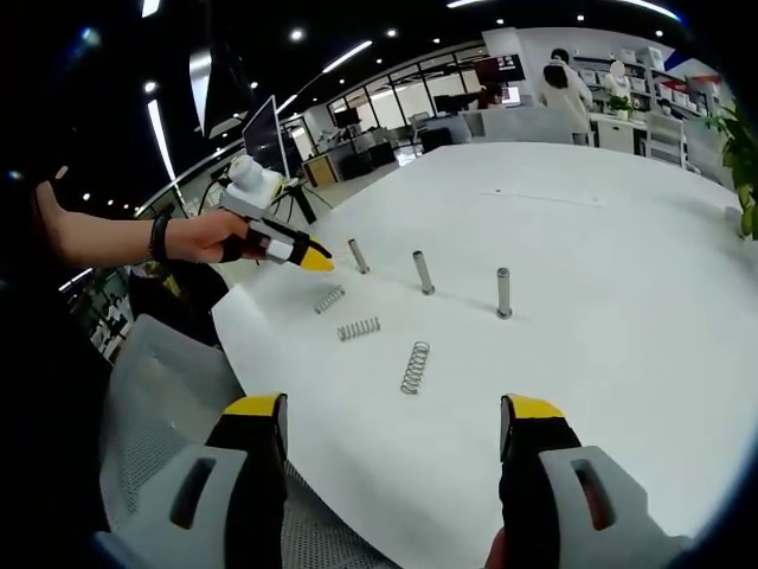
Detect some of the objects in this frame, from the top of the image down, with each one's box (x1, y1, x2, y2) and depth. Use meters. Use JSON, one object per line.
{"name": "black computer monitor", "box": [433, 92, 480, 114], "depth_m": 4.142}
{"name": "black computer monitor", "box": [243, 97, 290, 178], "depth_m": 0.551}
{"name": "black computer monitor", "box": [334, 108, 360, 128], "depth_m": 4.205}
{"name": "white chair", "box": [409, 111, 431, 143], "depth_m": 4.546}
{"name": "metal cylindrical pin", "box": [413, 251, 435, 295], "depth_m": 0.308}
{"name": "metal cylindrical pin", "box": [497, 268, 512, 320], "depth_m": 0.234}
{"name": "metal spring", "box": [314, 286, 346, 314], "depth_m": 0.377}
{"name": "metal spring", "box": [338, 317, 380, 341], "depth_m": 0.305}
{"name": "metal spring", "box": [400, 341, 430, 395], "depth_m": 0.238}

